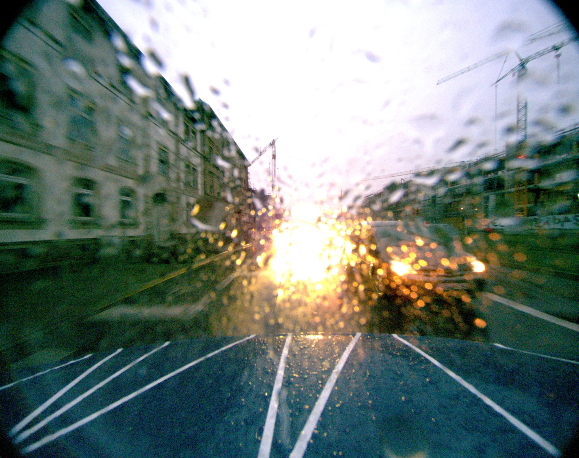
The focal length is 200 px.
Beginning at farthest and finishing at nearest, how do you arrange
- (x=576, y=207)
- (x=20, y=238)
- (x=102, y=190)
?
(x=576, y=207) > (x=102, y=190) > (x=20, y=238)

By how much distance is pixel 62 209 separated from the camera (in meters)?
8.63

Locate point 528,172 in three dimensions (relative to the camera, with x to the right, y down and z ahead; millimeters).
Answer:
(47640, -11664, 40706)

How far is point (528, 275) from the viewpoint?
19.5 feet

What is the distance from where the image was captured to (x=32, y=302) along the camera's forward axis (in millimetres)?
4612

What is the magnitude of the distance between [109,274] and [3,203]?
413cm

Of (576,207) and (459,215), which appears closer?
(576,207)

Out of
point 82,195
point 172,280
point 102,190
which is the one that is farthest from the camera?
point 102,190

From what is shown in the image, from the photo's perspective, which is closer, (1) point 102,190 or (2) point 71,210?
(2) point 71,210

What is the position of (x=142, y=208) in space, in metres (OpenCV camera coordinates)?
(-9.53, -1.46, 13.09)

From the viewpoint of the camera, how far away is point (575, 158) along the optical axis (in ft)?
109

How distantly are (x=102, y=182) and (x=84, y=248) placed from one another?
3.39 meters

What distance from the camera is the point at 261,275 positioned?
6184 mm

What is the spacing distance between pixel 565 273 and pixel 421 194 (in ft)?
265

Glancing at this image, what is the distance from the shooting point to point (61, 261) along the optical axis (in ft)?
27.9

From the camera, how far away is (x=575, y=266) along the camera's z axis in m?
6.67

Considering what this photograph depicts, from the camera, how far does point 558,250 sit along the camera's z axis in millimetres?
11326

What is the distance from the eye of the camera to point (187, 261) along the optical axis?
905 centimetres

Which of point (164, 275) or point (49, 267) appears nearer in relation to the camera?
point (164, 275)

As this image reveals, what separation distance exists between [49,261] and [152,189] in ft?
23.5

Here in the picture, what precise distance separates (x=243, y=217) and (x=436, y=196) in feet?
230

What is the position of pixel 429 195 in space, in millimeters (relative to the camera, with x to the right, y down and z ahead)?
(47620, -12380, 69975)

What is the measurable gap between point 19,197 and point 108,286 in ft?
19.4
